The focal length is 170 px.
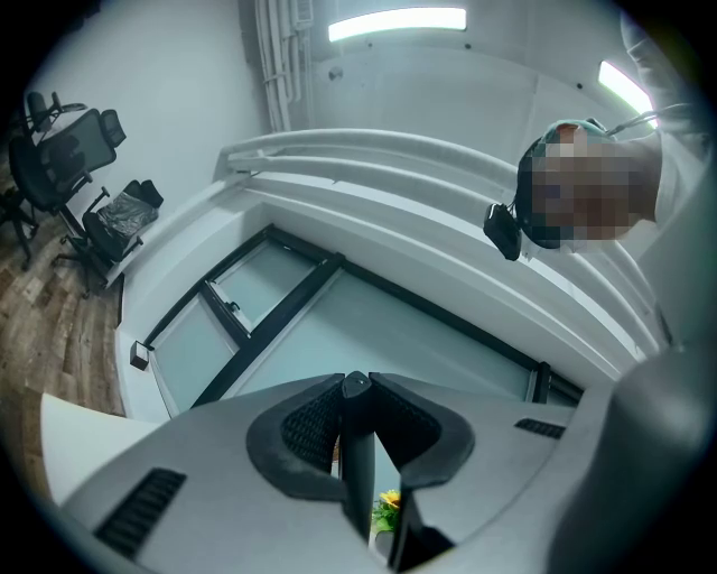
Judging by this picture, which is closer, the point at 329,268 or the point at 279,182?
the point at 329,268

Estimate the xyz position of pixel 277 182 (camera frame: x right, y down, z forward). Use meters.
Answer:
(-0.787, -1.041, 1.406)

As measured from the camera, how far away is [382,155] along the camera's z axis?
123.9cm

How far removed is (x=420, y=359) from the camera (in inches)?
35.23

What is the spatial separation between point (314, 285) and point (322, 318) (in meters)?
0.23

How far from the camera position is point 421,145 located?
0.62 m

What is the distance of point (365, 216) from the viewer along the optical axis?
1.13 meters

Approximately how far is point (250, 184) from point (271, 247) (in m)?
1.01

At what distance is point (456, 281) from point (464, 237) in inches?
10.59

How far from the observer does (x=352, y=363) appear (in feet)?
2.96

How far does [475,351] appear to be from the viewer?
88.8 cm

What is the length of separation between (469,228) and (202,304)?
2.04 metres

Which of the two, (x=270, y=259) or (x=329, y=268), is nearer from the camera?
(x=329, y=268)

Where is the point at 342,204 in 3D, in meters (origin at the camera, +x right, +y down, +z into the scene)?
(-0.117, -0.632, 1.194)

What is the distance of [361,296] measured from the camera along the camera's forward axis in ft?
3.79

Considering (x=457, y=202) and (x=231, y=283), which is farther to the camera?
(x=231, y=283)

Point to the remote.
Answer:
(357, 477)

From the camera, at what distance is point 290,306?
1016 mm
